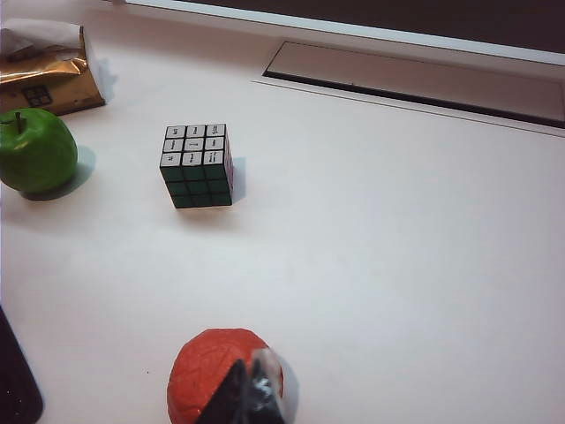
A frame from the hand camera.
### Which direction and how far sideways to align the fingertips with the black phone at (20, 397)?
Left: 18.1 cm

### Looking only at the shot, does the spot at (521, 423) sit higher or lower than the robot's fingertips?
Lower

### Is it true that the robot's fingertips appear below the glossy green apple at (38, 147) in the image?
Yes

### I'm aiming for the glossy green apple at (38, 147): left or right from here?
Left

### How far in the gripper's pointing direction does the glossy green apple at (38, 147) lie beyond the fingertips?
28.2 cm

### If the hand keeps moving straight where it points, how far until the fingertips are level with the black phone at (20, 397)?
10.5 cm

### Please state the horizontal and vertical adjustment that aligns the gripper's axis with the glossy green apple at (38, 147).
Left: 22.8 cm, down: 6.4 cm

